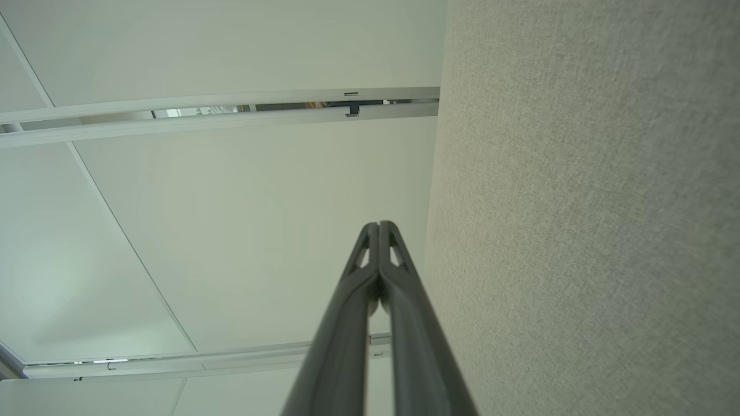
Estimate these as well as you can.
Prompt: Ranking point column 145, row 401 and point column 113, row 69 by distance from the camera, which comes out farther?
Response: point column 145, row 401

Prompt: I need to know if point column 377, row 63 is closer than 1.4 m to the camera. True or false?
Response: True

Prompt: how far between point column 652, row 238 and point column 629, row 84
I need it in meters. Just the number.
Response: 0.073

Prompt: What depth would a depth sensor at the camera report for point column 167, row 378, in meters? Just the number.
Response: 1.235

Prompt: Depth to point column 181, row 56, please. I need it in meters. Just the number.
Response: 0.677

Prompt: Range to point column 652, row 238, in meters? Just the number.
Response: 0.126

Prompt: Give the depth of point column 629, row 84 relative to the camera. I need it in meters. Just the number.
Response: 0.130

